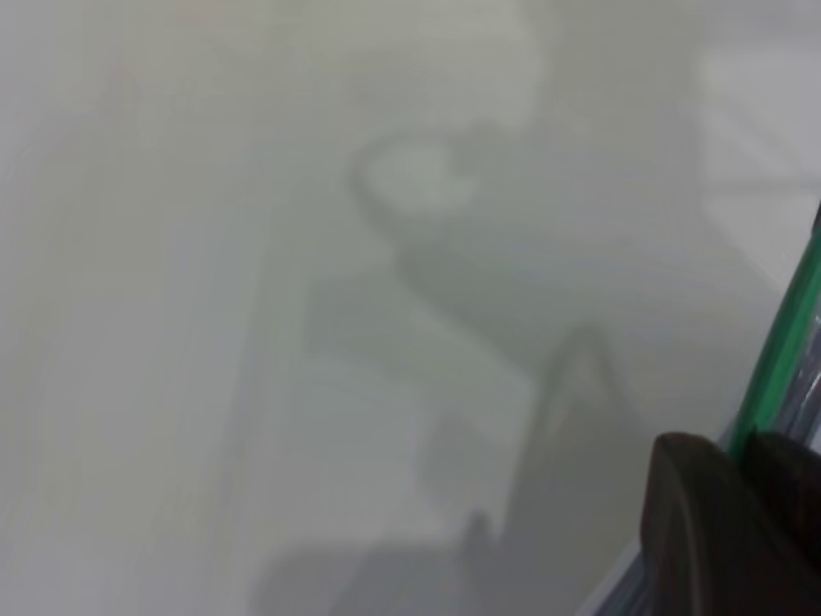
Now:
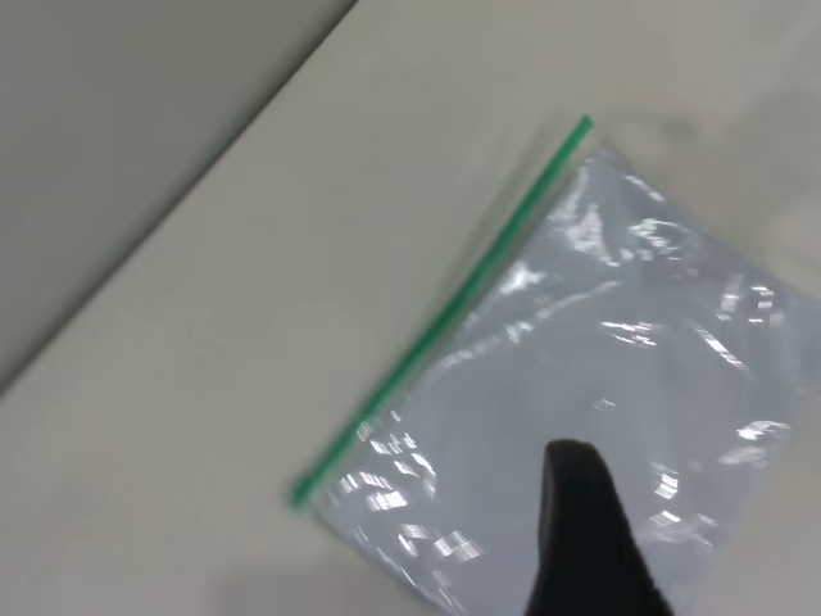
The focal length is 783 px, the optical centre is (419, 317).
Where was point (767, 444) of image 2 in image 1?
out of view
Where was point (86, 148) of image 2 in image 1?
out of view
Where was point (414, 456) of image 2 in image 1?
out of view
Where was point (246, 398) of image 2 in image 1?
out of view
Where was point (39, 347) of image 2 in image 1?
out of view
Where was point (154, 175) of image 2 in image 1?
out of view
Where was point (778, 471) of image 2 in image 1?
out of view
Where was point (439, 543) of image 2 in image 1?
out of view
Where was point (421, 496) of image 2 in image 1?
out of view
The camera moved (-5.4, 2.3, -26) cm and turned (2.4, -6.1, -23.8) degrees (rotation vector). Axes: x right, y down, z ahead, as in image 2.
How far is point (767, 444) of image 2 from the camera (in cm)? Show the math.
Same point in image 1: out of view, so can't triangulate
Depth by eye ≈ 47.9 cm
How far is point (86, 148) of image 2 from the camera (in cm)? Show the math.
Same point in image 1: out of view, so can't triangulate
Depth by eye ≈ 42.5 cm
